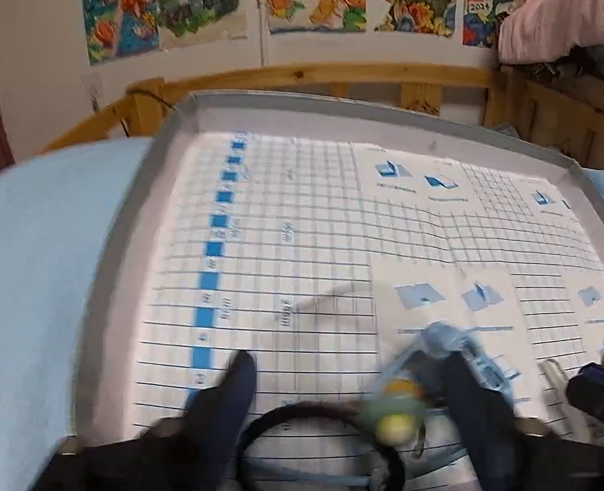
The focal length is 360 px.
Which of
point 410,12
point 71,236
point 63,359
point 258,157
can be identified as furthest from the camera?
point 410,12

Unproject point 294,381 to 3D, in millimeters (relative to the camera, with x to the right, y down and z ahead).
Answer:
(-4, 59, 148)

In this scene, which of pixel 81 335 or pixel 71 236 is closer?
pixel 81 335

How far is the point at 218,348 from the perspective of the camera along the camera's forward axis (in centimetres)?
15.6

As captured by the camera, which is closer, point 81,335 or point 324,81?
point 81,335

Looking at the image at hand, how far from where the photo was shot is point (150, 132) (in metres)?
0.91

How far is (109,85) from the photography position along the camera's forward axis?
35.74 inches

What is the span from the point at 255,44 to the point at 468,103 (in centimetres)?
63.6

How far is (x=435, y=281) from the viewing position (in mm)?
191

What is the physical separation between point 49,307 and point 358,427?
0.527 ft

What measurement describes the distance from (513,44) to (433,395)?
945 millimetres

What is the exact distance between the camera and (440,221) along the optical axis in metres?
0.22

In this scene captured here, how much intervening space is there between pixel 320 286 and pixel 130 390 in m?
0.11

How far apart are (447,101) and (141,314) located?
1012mm

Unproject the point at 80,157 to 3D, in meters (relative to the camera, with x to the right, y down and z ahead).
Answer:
(-0.188, -0.075, 0.253)

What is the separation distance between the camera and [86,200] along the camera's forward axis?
0.669 feet

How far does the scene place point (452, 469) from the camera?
0.399ft

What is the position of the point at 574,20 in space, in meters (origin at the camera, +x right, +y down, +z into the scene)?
(0.521, -0.473, 0.454)

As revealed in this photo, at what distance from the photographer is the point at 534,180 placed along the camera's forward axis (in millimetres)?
278

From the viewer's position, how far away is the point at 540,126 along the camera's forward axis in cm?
79.3

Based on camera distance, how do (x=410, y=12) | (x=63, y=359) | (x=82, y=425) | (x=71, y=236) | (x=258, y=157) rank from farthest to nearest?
(x=410, y=12) → (x=258, y=157) → (x=71, y=236) → (x=63, y=359) → (x=82, y=425)

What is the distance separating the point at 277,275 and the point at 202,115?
5.66 inches

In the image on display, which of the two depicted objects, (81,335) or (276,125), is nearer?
(81,335)
